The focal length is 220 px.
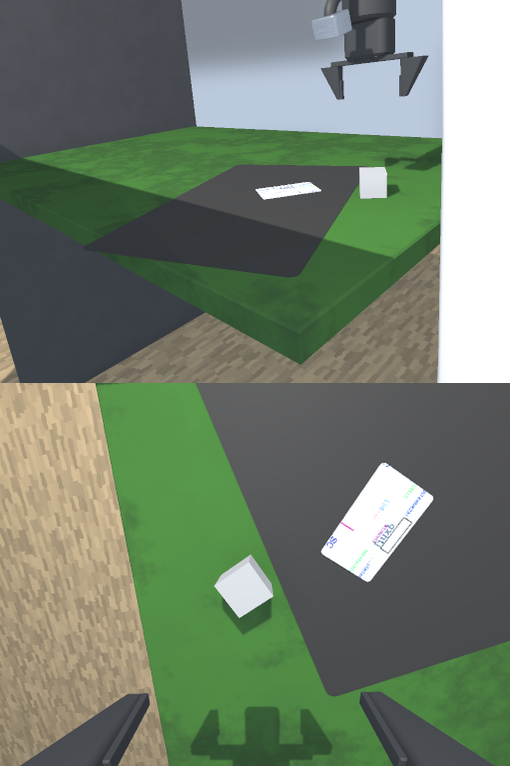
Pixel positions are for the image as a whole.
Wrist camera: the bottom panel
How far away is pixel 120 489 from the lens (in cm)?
19.0

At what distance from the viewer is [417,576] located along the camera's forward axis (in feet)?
0.66

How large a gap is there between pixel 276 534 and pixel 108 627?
1.18m

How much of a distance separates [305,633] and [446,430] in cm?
20.1

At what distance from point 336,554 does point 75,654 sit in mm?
1405

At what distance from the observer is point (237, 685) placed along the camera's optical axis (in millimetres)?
240

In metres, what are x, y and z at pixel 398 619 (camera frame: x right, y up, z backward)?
(0.137, -0.042, -0.214)

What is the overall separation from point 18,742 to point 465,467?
7.102ft

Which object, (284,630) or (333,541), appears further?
(284,630)

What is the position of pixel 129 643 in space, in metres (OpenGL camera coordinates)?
(-0.614, -0.340, -1.098)

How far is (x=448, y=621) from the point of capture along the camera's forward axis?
21.3 cm

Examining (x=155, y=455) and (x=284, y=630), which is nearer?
(x=155, y=455)

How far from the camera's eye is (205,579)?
209 millimetres

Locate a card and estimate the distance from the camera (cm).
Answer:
(377, 522), 19.0 cm

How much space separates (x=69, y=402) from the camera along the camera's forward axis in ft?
2.74

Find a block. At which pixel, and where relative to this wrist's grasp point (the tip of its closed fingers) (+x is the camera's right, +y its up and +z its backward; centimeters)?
(244,586), offset (-0.8, 3.9, -8.5)

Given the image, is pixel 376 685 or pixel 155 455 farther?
pixel 376 685

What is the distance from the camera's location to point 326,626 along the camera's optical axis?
8.58 inches

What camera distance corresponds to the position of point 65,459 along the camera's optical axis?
34.91 inches
